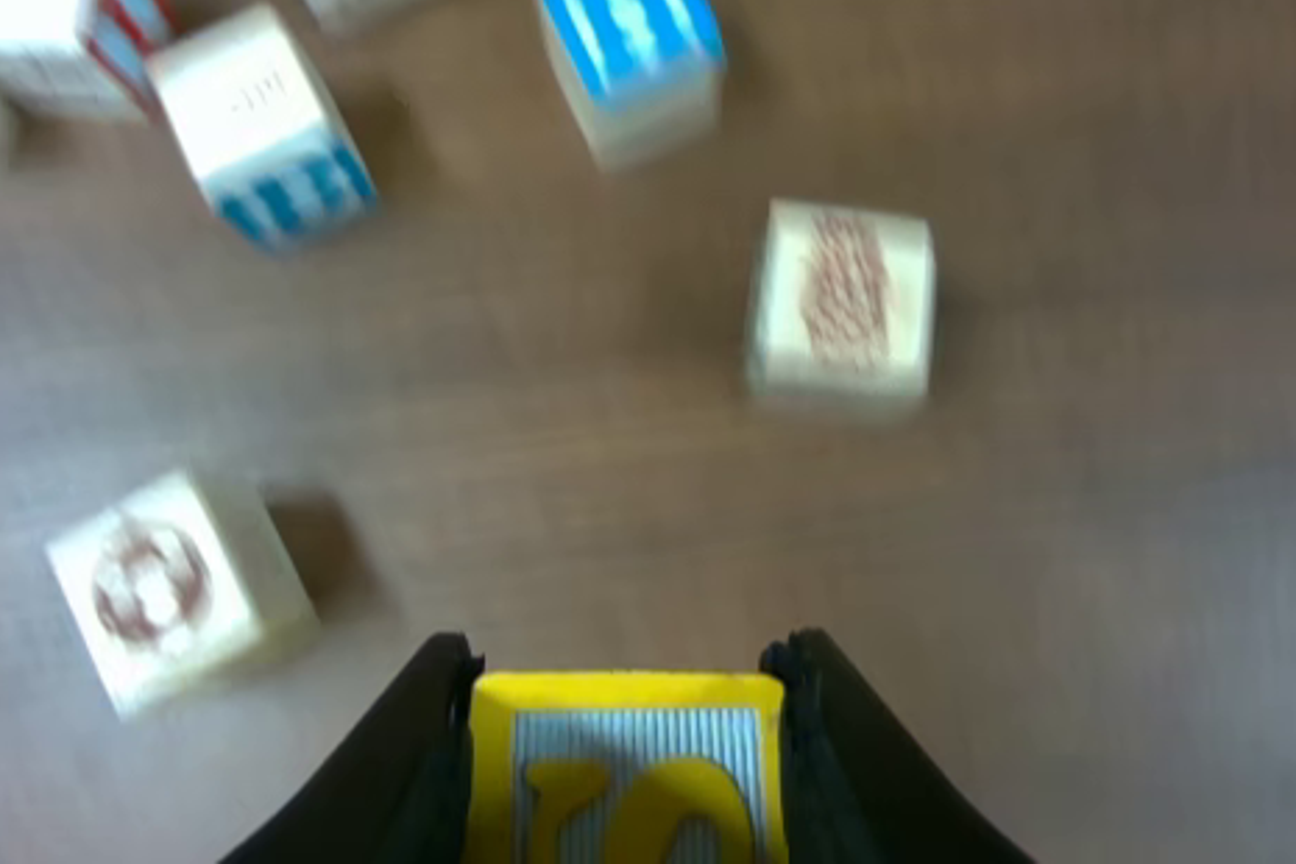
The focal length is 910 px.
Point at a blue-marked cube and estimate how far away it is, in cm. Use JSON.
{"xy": [257, 124], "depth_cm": 18.0}
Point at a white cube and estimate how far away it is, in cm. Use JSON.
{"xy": [54, 23], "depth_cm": 18.7}
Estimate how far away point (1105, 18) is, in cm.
21.4
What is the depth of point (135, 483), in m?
0.19
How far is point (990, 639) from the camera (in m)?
0.18
